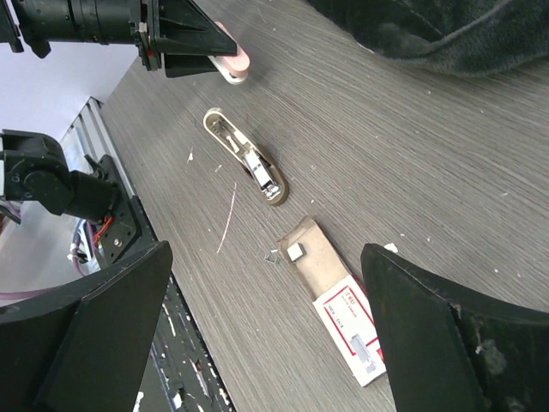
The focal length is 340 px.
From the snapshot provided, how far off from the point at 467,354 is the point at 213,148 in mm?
373

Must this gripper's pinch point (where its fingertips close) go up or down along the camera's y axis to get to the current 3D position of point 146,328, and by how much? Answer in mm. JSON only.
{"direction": "down", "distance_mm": 25}

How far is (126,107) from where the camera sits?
23.04 inches

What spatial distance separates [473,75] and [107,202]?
17.72 inches

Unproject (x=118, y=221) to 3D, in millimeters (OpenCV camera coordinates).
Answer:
(-210, 15, 466)

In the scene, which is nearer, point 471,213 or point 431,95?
point 471,213

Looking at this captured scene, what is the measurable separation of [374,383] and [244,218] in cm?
18.9

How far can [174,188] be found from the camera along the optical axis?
1.420 feet

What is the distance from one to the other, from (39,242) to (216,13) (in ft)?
1.683

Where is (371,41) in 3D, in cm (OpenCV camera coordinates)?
(8.0, -13.2, 26.2)

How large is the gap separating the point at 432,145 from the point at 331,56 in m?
0.152

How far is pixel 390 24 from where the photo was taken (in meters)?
0.251

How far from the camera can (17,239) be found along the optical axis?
2.269 feet

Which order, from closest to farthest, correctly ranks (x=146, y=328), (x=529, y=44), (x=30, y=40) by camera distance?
(x=146, y=328), (x=529, y=44), (x=30, y=40)

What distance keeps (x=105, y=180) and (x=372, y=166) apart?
16.26 inches

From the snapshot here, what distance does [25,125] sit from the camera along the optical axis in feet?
2.176

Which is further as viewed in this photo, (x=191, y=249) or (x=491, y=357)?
(x=191, y=249)

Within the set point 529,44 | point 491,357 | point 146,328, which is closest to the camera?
point 491,357

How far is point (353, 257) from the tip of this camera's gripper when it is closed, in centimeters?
13.9

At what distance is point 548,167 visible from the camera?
21.2 centimetres

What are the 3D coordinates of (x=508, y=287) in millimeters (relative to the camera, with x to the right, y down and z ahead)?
(147, 48, 205)

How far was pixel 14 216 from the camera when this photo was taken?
705mm

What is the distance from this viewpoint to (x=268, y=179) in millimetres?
323

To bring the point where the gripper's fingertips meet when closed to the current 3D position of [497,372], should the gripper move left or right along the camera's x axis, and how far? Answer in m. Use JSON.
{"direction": "right", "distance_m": 0.045}

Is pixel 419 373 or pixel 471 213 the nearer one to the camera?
pixel 419 373

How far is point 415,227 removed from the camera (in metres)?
0.248

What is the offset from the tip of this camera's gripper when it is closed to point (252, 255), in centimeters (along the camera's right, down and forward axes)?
(-1.5, 2.6, 17.8)
